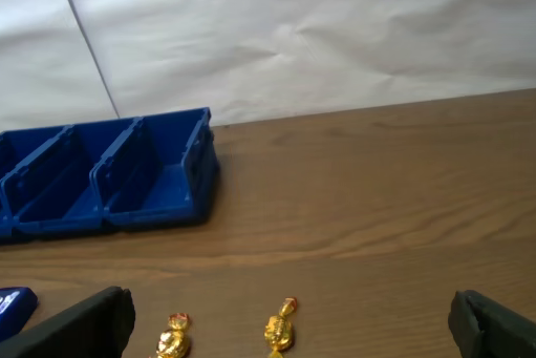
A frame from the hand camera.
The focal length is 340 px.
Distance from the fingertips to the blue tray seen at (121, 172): 35.3 centimetres.
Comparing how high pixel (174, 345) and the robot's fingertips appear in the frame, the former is lower.
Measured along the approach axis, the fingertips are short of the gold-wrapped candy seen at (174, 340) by 9.8 centimetres.
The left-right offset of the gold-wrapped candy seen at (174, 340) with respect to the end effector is 9.4 centimetres left.
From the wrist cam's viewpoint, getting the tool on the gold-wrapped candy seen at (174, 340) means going down.
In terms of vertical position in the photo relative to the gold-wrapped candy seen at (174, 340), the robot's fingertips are further up.
